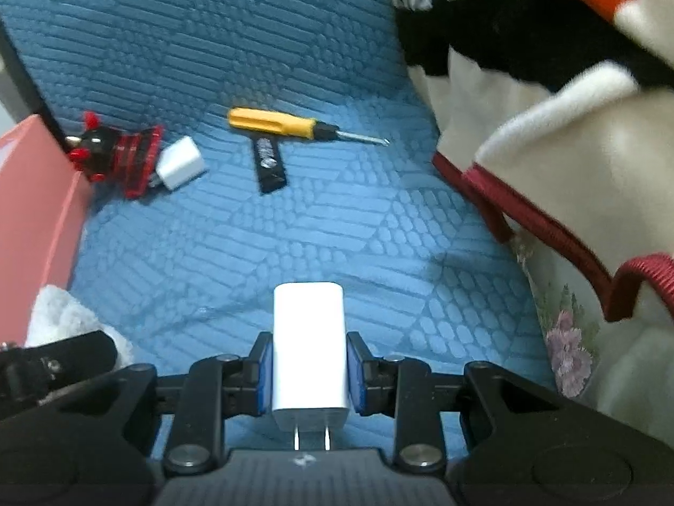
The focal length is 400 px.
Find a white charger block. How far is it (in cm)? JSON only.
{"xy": [310, 399], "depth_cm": 11.8}
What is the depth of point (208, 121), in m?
0.378
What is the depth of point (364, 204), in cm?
28.8
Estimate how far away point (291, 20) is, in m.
0.308
